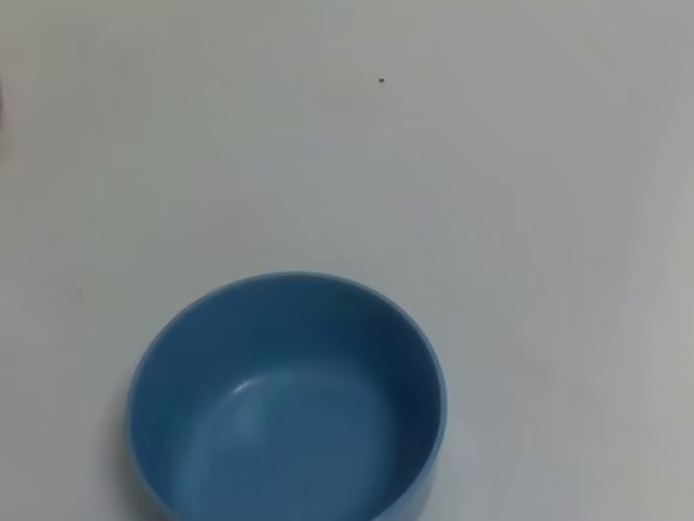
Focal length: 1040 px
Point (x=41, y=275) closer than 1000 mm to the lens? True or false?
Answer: True.
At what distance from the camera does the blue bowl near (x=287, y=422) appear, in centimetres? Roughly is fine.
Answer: It's 41 cm away.
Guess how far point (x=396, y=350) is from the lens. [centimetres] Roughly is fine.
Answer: 40 cm, roughly.
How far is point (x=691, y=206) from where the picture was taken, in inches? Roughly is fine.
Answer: Approximately 19 in.
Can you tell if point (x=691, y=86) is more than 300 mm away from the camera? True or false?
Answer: True.
